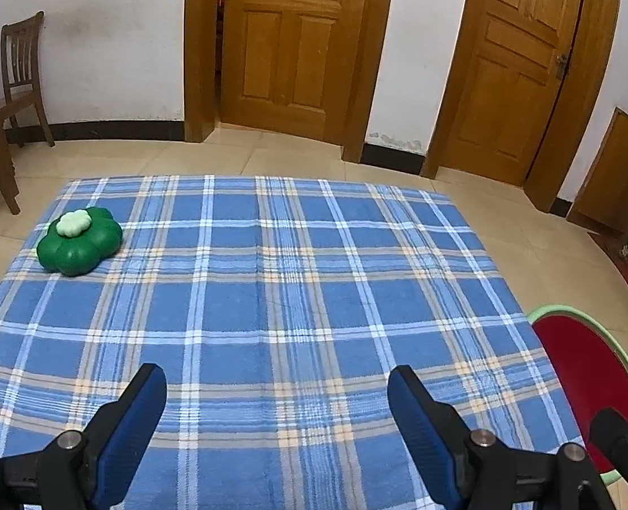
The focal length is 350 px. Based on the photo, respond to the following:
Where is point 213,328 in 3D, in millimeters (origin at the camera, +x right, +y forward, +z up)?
(-81, 265, -59)

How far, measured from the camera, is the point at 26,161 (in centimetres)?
153.8

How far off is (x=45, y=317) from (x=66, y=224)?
0.319ft

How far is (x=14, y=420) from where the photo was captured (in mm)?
161

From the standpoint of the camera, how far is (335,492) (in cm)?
18.1

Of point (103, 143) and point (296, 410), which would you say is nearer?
point (296, 410)

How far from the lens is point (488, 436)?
2.79 inches

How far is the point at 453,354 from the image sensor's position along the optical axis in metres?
0.279

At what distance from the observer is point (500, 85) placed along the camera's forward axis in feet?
5.540

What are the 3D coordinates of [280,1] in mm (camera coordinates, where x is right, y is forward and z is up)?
(-146, 1534, 1408)

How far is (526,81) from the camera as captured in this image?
1.651m

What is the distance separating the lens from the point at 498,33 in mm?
1476

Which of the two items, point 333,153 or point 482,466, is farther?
point 333,153

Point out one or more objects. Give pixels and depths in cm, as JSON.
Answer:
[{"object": "blue plaid tablecloth", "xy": [274, 299], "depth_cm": 29.9}]

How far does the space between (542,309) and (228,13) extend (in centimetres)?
206.9

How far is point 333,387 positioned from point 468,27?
1.816 m

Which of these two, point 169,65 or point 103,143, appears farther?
point 103,143

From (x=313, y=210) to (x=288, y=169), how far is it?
1338mm
